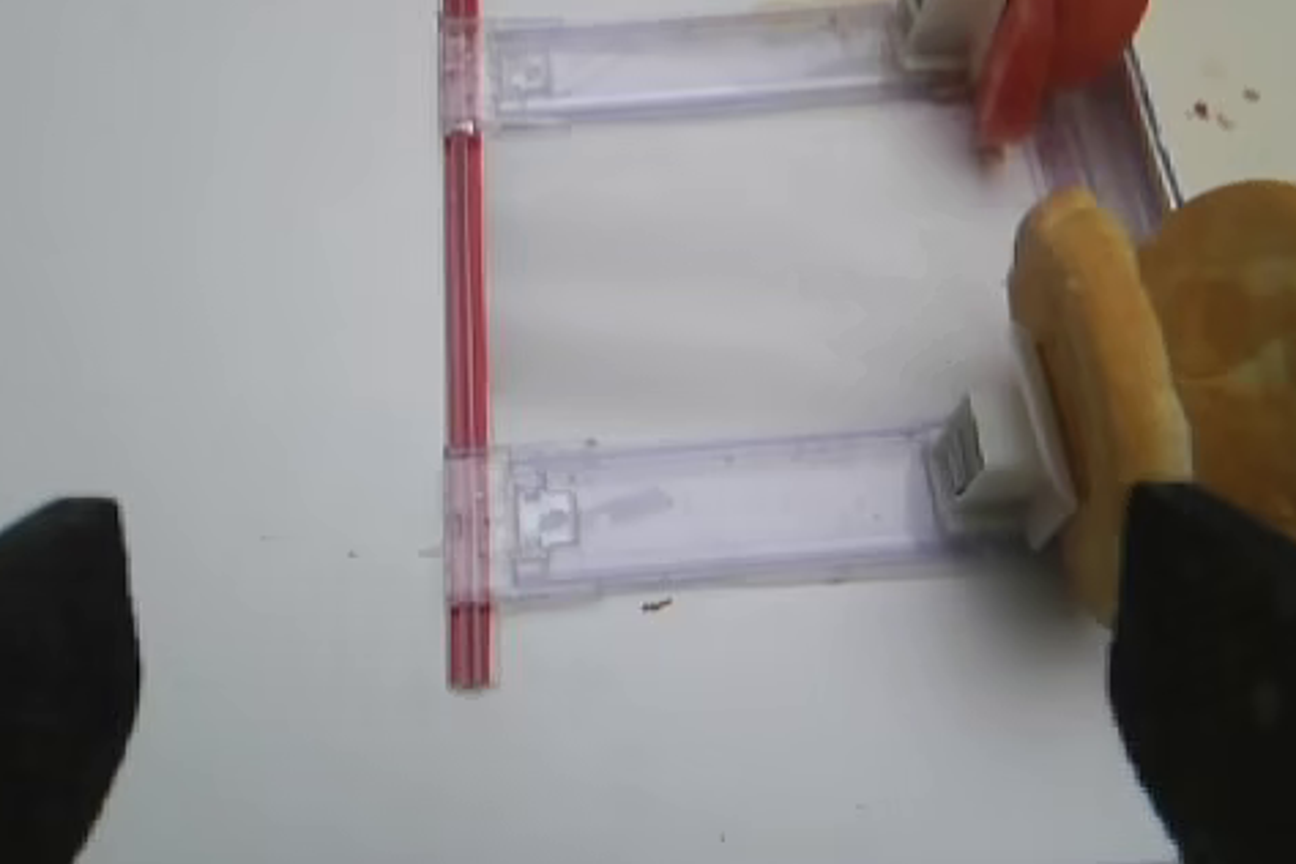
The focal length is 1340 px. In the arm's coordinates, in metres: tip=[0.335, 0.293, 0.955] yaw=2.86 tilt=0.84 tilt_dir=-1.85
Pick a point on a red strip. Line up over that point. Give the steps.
Red strip: at (466, 255)
Spot straight below the gripper: (623, 808)
Gap right in the image ≈ -0.042 m
Gap up in the image ≈ 0.142 m
Image right, in the arm's axes = (cos(yaw), sin(yaw)) = (cos(2.86), sin(2.86)) = (-0.961, 0.278)
Image up, in the arm's axes = (-sin(yaw), cos(yaw)) = (-0.278, -0.961)
Move = gap right × image right + gap up × image up = -0.042 × (-0.961, 0.278) + 0.142 × (-0.278, -0.961) = (0.001, -0.148) m
New position = tip + move = (0.335, 0.293) + (0.001, -0.148) = (0.336, 0.145) m
Length of the move = √(0.001² + (-0.148)²) = 0.148 m
Lined up to begin with (within 0.02 m)? 0.148 ≥ 0.02, so no
